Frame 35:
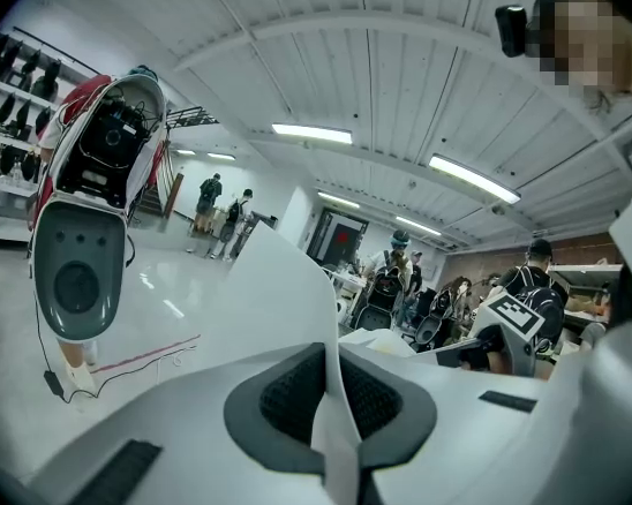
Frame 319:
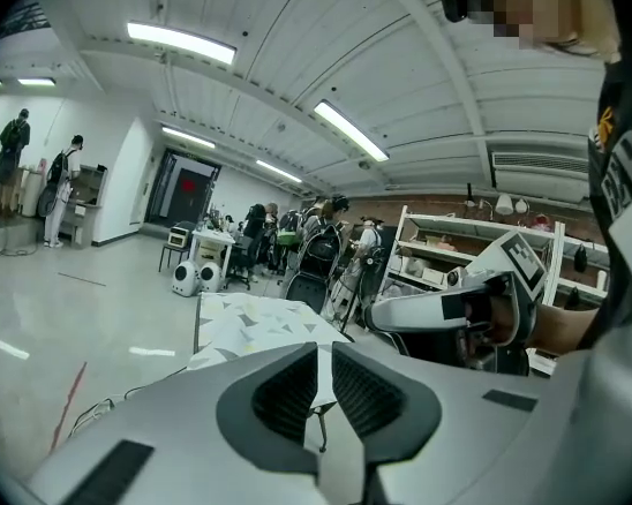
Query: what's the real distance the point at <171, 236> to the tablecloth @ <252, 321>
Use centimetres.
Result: 267
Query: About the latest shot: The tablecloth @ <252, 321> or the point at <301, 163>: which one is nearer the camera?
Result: tablecloth @ <252, 321>
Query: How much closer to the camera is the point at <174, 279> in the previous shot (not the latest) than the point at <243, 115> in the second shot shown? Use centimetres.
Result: 59
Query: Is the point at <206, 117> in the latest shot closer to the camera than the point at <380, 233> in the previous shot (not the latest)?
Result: yes
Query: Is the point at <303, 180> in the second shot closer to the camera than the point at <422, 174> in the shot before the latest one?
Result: no
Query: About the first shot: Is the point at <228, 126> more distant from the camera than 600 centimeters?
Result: no
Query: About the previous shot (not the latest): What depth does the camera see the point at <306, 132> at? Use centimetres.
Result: 219
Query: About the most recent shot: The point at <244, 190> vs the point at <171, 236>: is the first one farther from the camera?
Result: yes
